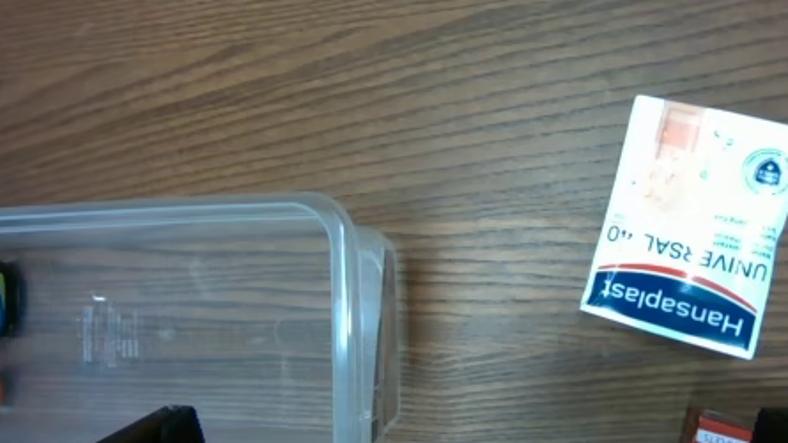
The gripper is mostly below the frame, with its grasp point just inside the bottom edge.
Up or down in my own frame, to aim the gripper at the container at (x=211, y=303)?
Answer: down
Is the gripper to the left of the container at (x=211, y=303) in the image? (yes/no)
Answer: no
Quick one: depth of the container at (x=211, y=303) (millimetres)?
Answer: 349mm
